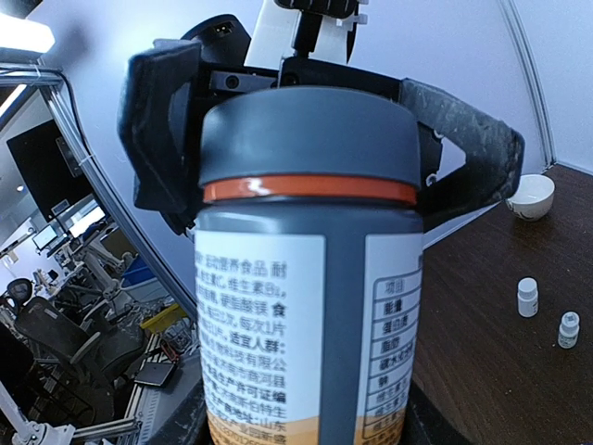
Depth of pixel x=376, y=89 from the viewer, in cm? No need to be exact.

12

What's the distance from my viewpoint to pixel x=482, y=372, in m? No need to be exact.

0.36

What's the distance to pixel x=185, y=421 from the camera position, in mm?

63

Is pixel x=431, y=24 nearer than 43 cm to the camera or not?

Nope

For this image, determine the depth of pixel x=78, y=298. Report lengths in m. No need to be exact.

3.22

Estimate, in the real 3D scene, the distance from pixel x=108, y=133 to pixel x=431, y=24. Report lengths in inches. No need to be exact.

28

